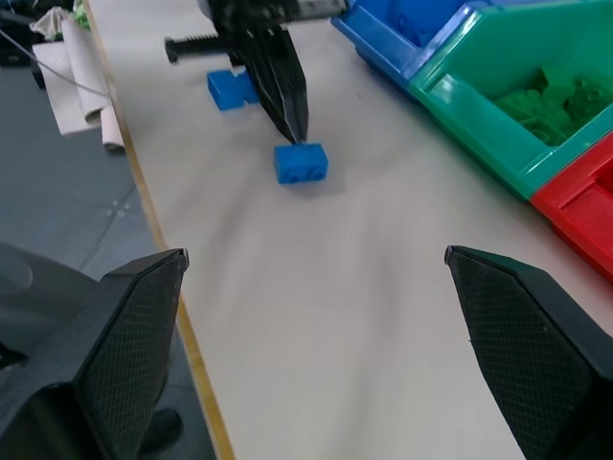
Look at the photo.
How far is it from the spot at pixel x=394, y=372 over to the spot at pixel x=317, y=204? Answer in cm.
about 10.5 cm
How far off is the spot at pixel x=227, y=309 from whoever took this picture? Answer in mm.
about 181 mm
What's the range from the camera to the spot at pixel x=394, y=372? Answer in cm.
about 16.8 cm
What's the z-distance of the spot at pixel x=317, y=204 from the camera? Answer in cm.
about 23.1 cm
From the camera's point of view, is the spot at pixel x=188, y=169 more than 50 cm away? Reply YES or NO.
NO
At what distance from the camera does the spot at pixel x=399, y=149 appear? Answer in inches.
about 10.7 in
